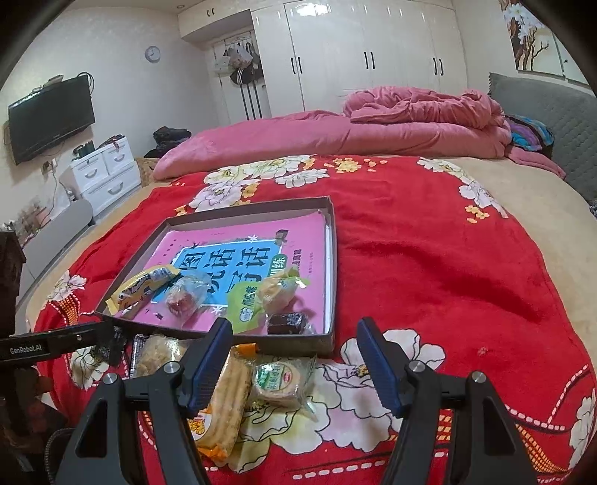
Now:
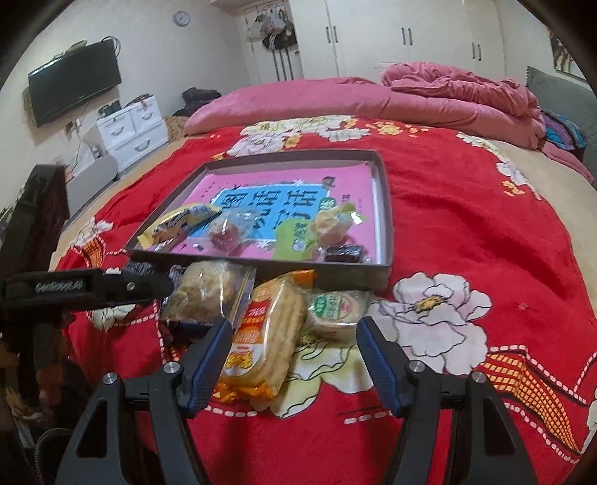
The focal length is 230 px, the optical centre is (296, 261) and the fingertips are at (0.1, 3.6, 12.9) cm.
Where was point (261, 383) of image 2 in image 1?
[214, 446]
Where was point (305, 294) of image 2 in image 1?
[250, 366]
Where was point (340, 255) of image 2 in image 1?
[282, 326]
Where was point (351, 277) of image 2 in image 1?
[294, 345]
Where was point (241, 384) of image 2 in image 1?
[198, 446]
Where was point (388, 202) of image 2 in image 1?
[334, 259]
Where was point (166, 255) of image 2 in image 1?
[131, 323]
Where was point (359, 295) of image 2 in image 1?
[302, 363]
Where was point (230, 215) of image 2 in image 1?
[184, 283]
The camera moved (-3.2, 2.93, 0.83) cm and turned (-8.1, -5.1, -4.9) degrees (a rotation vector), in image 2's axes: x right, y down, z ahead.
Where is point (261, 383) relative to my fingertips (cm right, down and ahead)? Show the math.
In image 1: (214, 446)
Lens distortion: too large to triangulate
Estimated depth ≈ 11.7 cm
Right of the camera ≈ -2.0 cm
Down from the camera ≈ 7.0 cm
From the fingertips = (right, down, depth) - fingertips = (-2.0, 7.0, 11.7) - (0.1, 3.6, 12.9) = (-2.1, 3.4, -1.2) cm
Is that point where the fingertips would close? no
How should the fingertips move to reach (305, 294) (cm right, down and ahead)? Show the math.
In image 1: (250, 366)
Lens distortion: too large to triangulate
Estimated depth ≈ 16.0 cm
Right of the camera = (x - centre x) * depth / focal length = (305 - 296) * 16.0 / 230 = 0.6 cm
Down from the camera = (y - centre y) * depth / focal length = (294 - 261) * 16.0 / 230 = 2.3 cm
From the fingertips = (right, down, depth) - fingertips = (0.6, 2.3, 16.0) - (0.1, 3.6, 12.9) = (0.5, -1.3, 3.1) cm
Is that point where the fingertips would close? no
